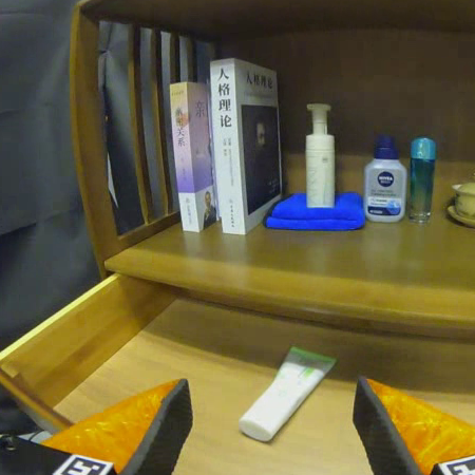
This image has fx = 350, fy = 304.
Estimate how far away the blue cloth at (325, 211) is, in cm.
48.2
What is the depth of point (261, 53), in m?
0.539
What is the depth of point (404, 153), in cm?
53.8
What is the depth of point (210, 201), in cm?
48.5
